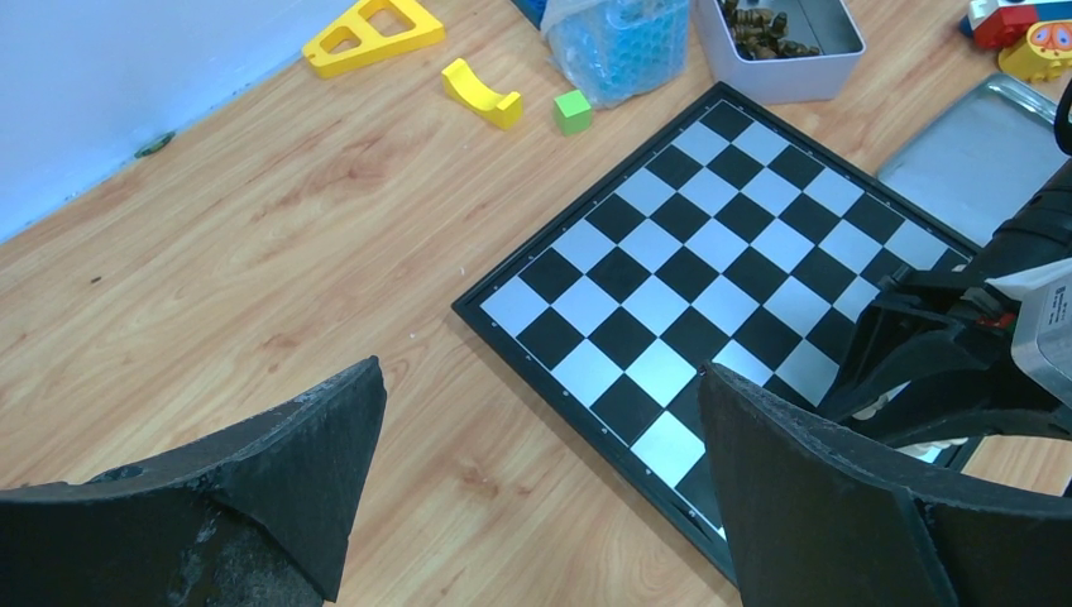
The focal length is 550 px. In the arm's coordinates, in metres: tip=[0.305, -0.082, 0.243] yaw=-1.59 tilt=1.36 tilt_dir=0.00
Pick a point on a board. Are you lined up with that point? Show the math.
Board: pixel (719, 253)
Going straight down, the gripper lands at: (562, 496)
Gap right in the image ≈ 0.119 m
Gap up in the image ≈ 0.171 m
Image right, in the arm's axes = (cos(yaw), sin(yaw)) = (cos(-1.59), sin(-1.59)) = (-0.019, -1.000)
Image up, in the arm's axes = (-sin(yaw), cos(yaw)) = (1.000, -0.019)
Move = gap right × image right + gap up × image up = 0.119 × (-0.019, -1.000) + 0.171 × (1.000, -0.019) = (0.169, -0.122) m
Goal = tip + move = (0.305, -0.082) + (0.169, -0.122) = (0.474, -0.204) m
Distance to move = √(0.169² + (-0.122)²) = 0.208 m
Lined up (within 0.02 m)? 0.208 ≥ 0.02, so no
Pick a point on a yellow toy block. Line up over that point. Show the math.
Yellow toy block: pixel (497, 106)
Going straight down, the gripper lands at: (562, 496)
Gap right in the image ≈ -0.054 m
Gap up in the image ≈ 0.317 m
Image right, in the arm's axes = (cos(yaw), sin(yaw)) = (cos(-1.59), sin(-1.59)) = (-0.019, -1.000)
Image up, in the arm's axes = (-sin(yaw), cos(yaw)) = (1.000, -0.019)
Move = gap right × image right + gap up × image up = -0.054 × (-0.019, -1.000) + 0.317 × (1.000, -0.019) = (0.318, 0.048) m
Goal = tip + move = (0.305, -0.082) + (0.318, 0.048) = (0.623, -0.034) m
Distance to move = √(0.318² + 0.048²) = 0.322 m
Lined up to begin with (within 0.02 m)? 0.322 ≥ 0.02, so no
